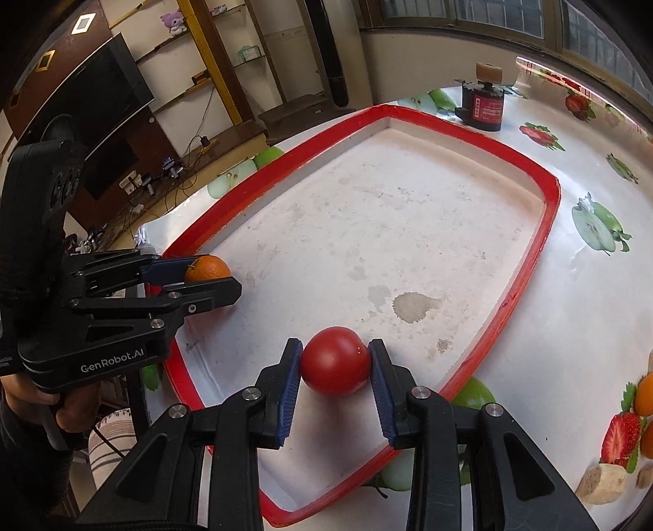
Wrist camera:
What is the depth of the orange at (207, 268) relative to the tomato at (336, 362), as seen from the camera: farther or closer? Format: JSON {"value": "farther"}
Which direction, right or left, gets the orange at (207, 268) over to the tray at (402, 227)? Format: JSON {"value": "right"}
To get to the tomato at (336, 362), does the orange at (207, 268) need to travel up or down in the frame? Format: JSON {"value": "down"}
The tomato at (336, 362) is the target. Does the tray at (402, 227) need to go farther from the camera or closer to it to reach it? Answer with one word. Format: JSON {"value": "closer"}
Which direction, right or left, gets the orange at (207, 268) over to the tomato at (336, 362)? Format: JSON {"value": "right"}
